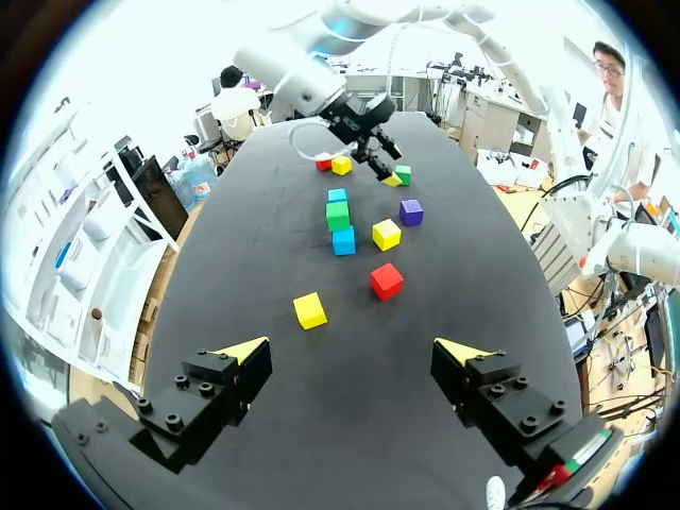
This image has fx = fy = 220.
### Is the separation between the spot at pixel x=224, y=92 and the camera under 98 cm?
no

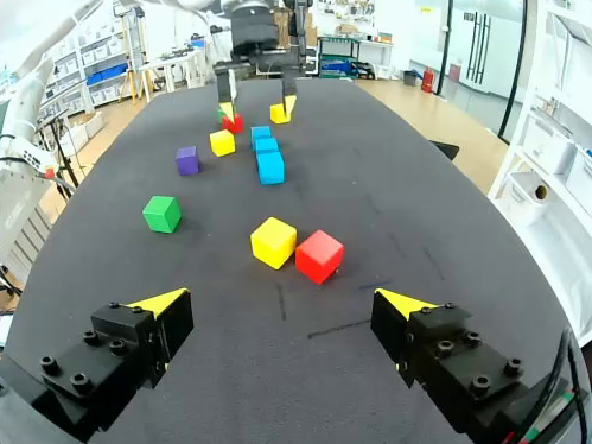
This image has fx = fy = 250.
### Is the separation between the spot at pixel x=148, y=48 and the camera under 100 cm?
no

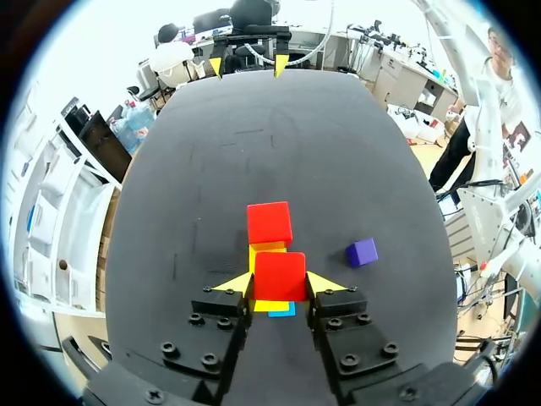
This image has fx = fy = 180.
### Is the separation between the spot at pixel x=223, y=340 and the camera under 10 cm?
yes

